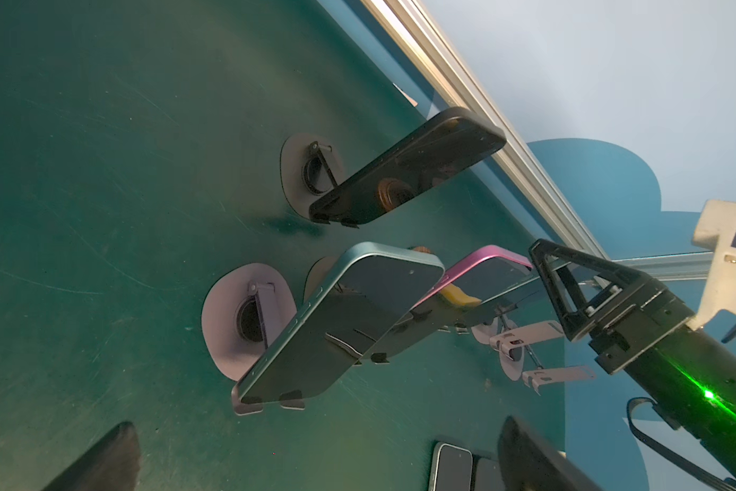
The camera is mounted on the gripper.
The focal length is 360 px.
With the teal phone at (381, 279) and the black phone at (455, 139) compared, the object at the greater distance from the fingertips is the black phone.
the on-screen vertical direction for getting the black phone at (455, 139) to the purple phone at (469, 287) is down
